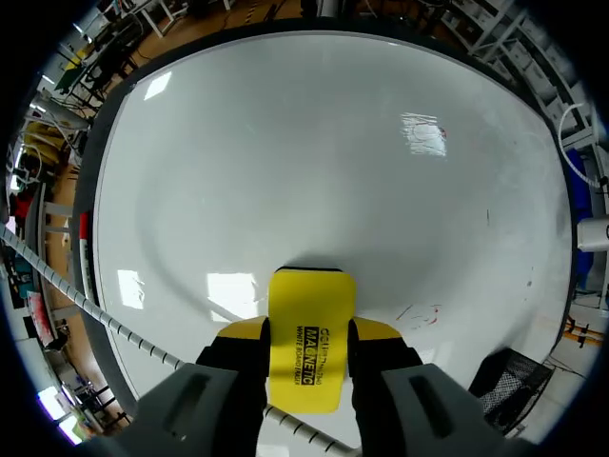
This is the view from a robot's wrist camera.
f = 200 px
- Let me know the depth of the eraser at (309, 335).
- The depth is 9.7 centimetres.
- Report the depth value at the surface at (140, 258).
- I'd say 13.9 centimetres.
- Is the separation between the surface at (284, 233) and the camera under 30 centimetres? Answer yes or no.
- yes
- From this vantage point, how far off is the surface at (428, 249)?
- The surface at (428, 249) sits about 13.7 centimetres away.
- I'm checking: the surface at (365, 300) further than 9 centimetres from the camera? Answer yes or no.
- yes
